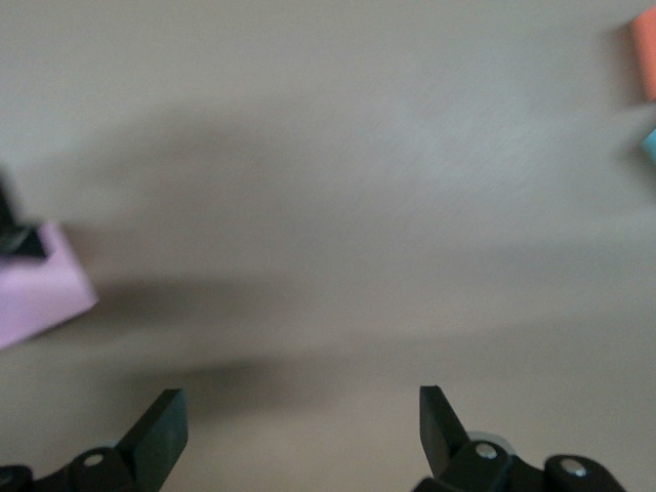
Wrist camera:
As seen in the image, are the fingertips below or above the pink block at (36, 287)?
below
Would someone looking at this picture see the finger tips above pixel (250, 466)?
yes
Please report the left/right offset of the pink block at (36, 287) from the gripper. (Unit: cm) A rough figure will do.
19 cm to the left
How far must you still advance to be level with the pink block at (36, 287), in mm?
114 mm
